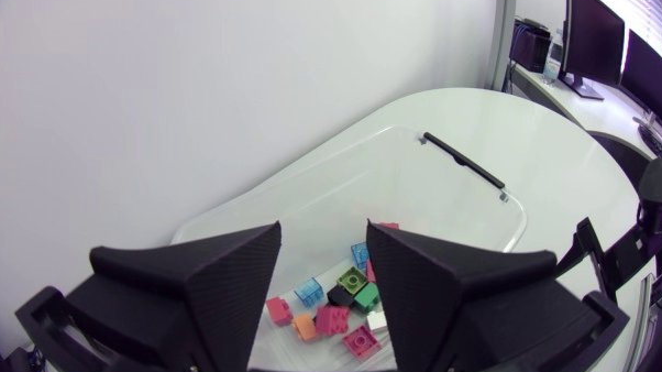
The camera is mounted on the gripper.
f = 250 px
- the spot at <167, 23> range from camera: 23 cm
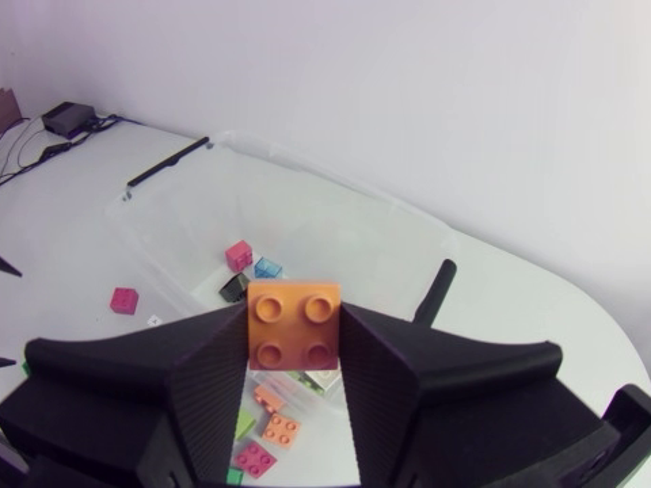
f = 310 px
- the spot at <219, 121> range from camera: 58 cm
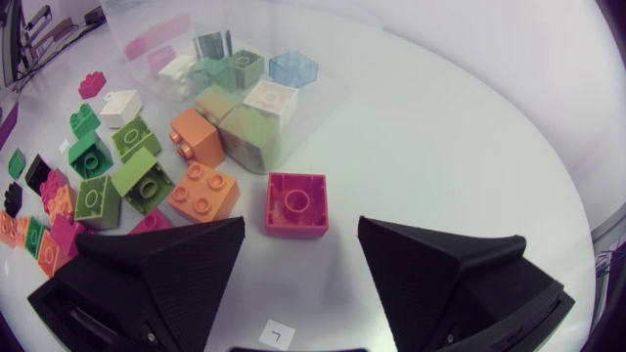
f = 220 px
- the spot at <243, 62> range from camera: 7 cm
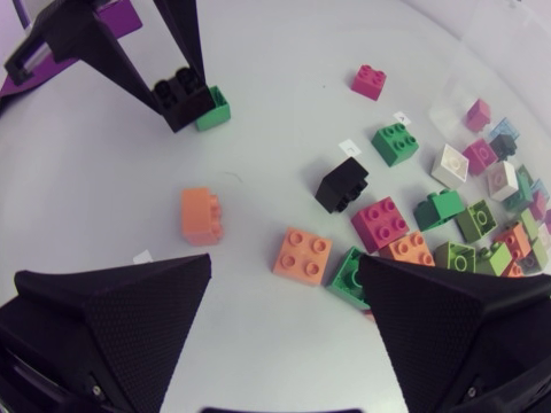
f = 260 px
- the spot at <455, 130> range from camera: 22 cm
